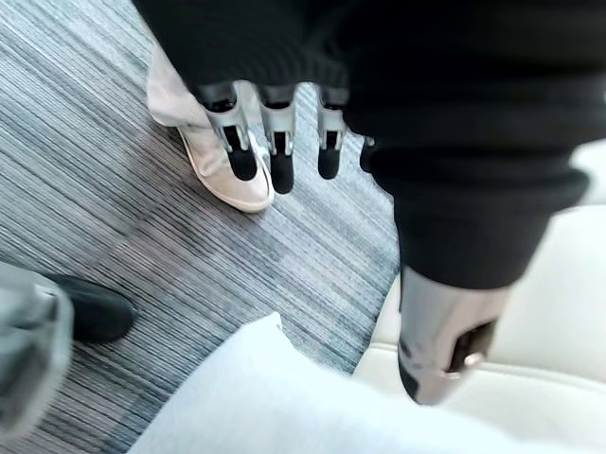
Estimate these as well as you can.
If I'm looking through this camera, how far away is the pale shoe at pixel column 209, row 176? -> The depth is 0.454 metres.
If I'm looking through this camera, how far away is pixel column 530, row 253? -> The depth is 0.057 metres.
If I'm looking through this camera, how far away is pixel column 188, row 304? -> The depth is 0.441 metres.
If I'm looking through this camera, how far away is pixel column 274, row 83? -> The depth is 0.073 metres.
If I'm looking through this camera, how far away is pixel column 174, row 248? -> The depth is 0.444 metres.
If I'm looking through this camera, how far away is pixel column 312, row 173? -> The depth is 0.584 metres.
